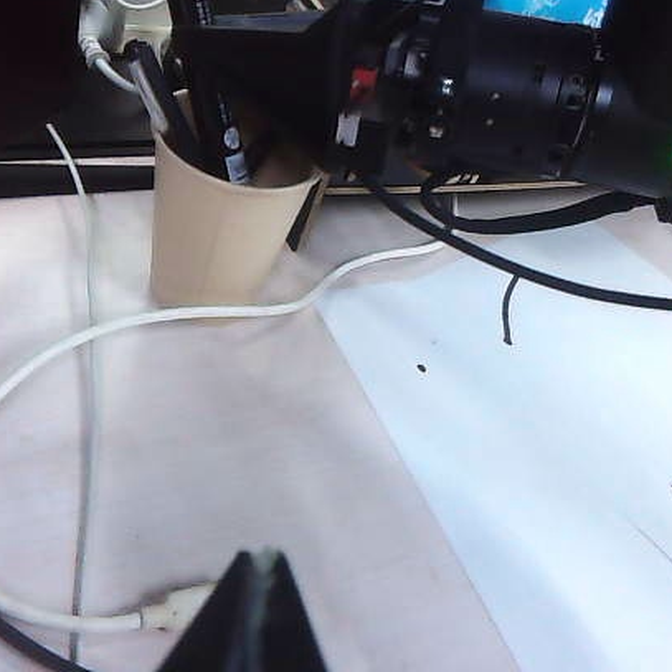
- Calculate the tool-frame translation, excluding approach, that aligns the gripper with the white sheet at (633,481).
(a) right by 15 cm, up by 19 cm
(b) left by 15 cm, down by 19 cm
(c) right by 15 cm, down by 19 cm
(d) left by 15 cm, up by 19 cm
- (c) right by 15 cm, down by 19 cm
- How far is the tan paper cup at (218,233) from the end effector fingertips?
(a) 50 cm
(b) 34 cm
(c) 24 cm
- (c) 24 cm
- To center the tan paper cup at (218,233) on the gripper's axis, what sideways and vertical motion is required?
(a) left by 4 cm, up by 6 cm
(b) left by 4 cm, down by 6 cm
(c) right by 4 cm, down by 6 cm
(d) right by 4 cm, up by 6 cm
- (b) left by 4 cm, down by 6 cm
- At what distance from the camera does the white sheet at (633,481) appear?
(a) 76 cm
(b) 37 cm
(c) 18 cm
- (b) 37 cm
